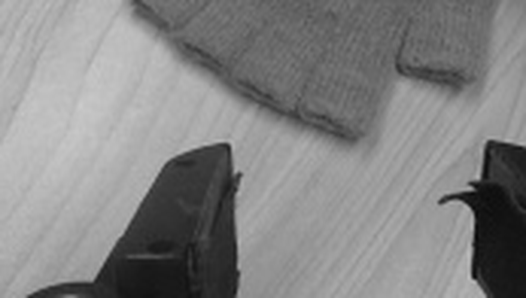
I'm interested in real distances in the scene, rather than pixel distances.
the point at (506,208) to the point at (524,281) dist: 1.2 cm
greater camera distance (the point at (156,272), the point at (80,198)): the point at (80,198)
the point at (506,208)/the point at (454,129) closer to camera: the point at (506,208)
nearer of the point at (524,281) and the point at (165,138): the point at (524,281)
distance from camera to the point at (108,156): 20.2 cm
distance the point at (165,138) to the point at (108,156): 1.8 cm
